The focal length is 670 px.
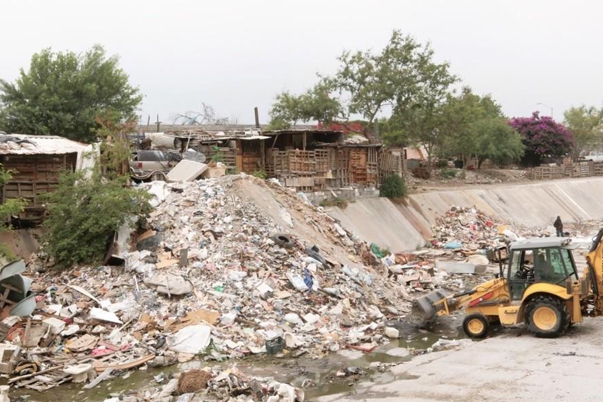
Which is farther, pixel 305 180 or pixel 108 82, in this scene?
pixel 108 82

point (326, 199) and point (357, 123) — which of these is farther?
point (357, 123)

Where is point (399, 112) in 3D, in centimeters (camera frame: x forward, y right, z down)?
(3652, 527, -480)

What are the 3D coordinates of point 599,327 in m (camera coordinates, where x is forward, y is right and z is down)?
(12.98, 5.72, 2.43)

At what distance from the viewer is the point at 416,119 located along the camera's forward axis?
3664 centimetres

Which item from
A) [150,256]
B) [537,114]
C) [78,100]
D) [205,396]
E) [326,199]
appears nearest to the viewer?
[205,396]

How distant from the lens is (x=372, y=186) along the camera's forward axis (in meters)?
29.0

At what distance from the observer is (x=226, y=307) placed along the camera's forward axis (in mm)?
13525

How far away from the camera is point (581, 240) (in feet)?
45.8

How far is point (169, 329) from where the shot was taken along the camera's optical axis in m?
12.7

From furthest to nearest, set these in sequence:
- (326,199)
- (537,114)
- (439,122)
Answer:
(537,114) → (439,122) → (326,199)

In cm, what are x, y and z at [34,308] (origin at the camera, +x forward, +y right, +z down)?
(1345, -553, 223)

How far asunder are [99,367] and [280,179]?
48.9 feet

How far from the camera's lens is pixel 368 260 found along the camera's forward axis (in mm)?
18237

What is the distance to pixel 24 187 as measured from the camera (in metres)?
19.7

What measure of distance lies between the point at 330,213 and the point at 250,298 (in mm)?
10866

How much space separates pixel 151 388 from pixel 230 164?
1653 cm

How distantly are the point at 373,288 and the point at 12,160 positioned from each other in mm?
11318

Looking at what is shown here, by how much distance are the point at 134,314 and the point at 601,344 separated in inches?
346

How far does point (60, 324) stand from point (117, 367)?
2.09 metres

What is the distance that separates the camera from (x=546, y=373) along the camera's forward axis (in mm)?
10270

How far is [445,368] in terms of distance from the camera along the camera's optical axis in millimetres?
11041
